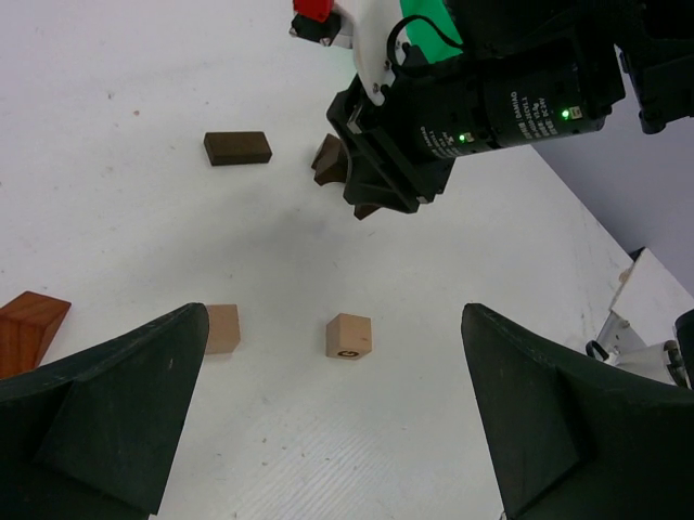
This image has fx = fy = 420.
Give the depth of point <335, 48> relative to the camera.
~59.6 cm
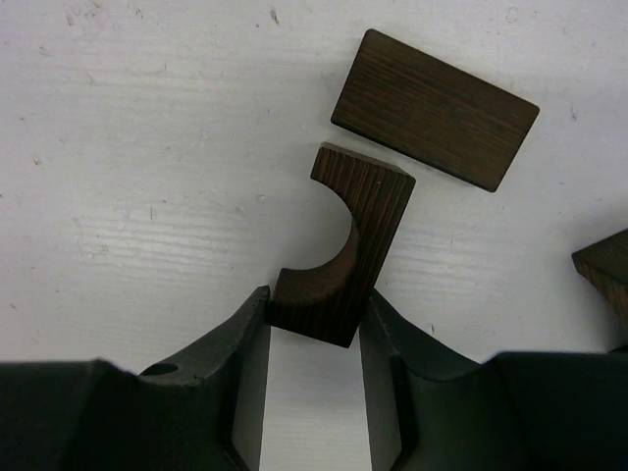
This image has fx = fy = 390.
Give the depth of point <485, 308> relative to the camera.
~15.2 cm
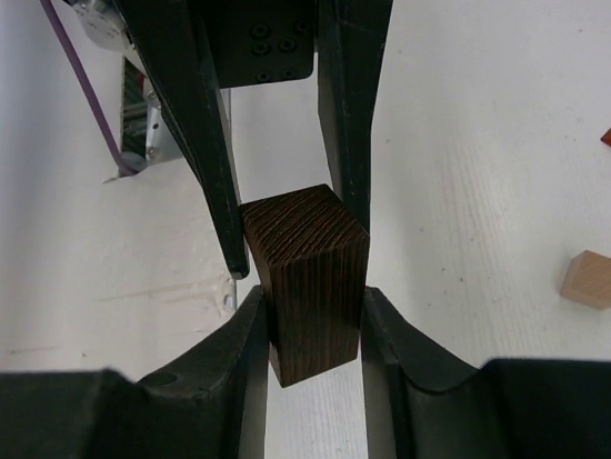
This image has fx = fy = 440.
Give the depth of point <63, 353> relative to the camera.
~40.2 cm
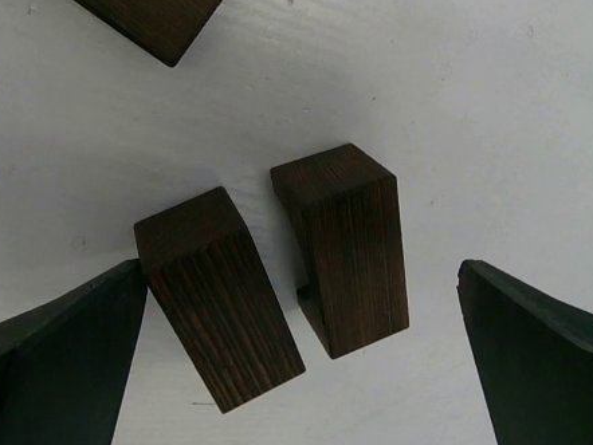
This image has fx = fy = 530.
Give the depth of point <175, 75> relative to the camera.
~14.1 cm
